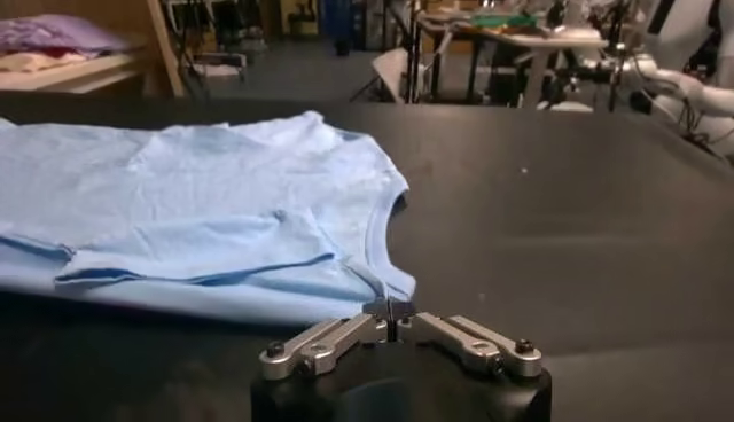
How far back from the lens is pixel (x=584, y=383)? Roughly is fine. Looks like 21 cm.
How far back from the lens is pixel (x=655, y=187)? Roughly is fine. Looks like 41 cm.
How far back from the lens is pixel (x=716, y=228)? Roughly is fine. Looks like 34 cm.
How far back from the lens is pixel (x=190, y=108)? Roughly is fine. Looks like 60 cm.
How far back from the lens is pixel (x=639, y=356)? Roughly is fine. Looks like 22 cm.
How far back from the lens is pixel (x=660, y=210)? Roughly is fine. Looks like 37 cm.
